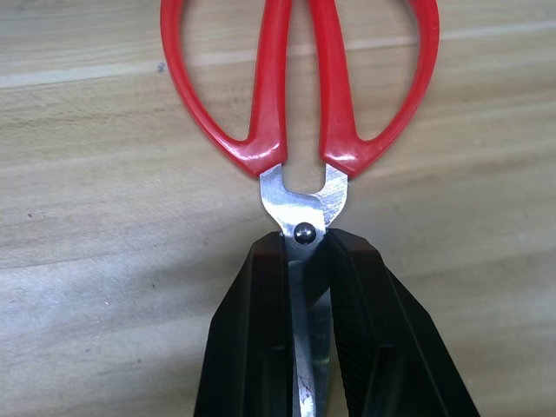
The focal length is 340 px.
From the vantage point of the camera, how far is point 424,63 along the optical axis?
0.112 m

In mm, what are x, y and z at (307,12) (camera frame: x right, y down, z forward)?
(10, -68, 117)

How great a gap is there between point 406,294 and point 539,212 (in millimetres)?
76

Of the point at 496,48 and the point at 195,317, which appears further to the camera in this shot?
the point at 496,48

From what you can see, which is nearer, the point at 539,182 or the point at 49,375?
the point at 49,375

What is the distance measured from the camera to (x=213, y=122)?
105 mm

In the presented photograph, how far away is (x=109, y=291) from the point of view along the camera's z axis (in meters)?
0.099

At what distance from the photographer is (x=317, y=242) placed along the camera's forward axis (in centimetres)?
9.8

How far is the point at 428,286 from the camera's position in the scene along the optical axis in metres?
0.106

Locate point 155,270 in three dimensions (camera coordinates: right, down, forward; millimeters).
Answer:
(-36, 18, 101)

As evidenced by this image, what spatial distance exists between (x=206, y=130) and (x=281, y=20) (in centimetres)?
4.3

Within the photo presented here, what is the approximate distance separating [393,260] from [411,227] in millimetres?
12

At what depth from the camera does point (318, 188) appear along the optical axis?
10.7 centimetres

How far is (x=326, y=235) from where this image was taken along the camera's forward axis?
0.098 meters

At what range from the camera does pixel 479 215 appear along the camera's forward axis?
111 mm

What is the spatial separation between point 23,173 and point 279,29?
0.090 metres

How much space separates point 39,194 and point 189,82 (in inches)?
2.23

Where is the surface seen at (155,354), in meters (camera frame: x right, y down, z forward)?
(-0.035, 0.041, 0.097)

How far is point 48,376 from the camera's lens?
0.306 ft

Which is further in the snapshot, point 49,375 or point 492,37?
point 492,37

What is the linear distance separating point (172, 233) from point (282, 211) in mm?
34
